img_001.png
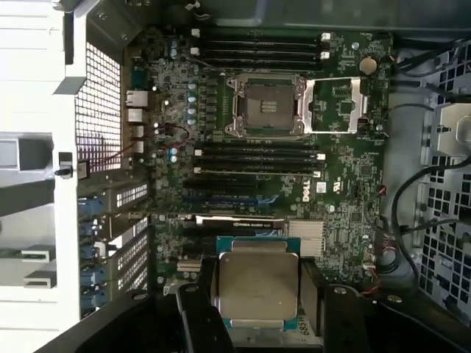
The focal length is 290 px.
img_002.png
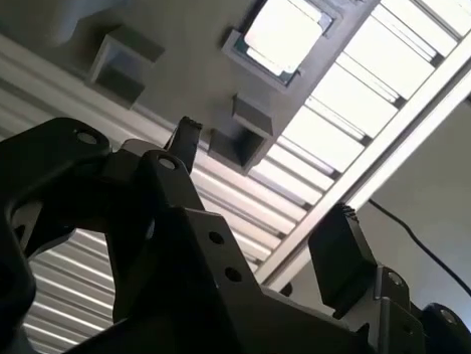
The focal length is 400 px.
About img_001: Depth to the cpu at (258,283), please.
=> Its depth is about 6.2 in.
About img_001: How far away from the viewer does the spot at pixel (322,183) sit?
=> I'd estimate 14.0 in.
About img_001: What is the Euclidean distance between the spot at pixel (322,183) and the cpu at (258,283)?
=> About 8.9 in apart.
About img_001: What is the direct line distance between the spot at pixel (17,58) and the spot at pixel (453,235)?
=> Straight line: 22.3 in.
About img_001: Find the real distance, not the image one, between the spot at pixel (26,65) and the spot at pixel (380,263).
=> About 20.3 in, straight-line.
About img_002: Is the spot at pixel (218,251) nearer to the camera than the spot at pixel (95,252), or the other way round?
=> Should be the spot at pixel (218,251).
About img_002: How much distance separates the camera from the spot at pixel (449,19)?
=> Close to 11.0 in.
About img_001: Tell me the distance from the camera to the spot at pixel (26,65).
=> Roughly 14.5 in.
